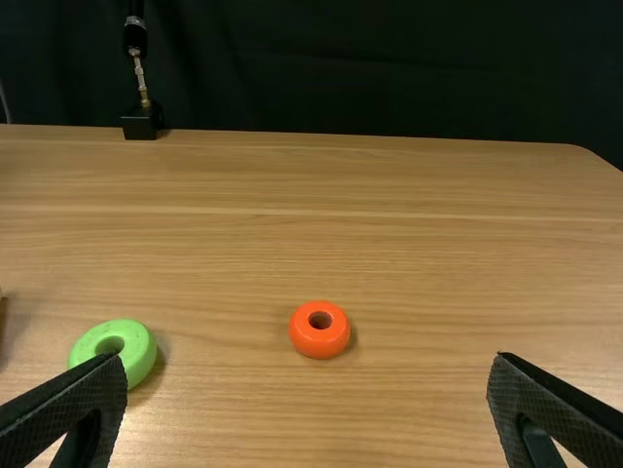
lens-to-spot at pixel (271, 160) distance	52.2 cm.
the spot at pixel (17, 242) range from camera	35.9 cm.
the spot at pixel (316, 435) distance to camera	22.4 cm.
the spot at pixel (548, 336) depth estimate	29.1 cm.
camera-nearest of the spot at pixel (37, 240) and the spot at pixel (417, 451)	The spot at pixel (417, 451).
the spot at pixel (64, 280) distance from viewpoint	32.0 cm.
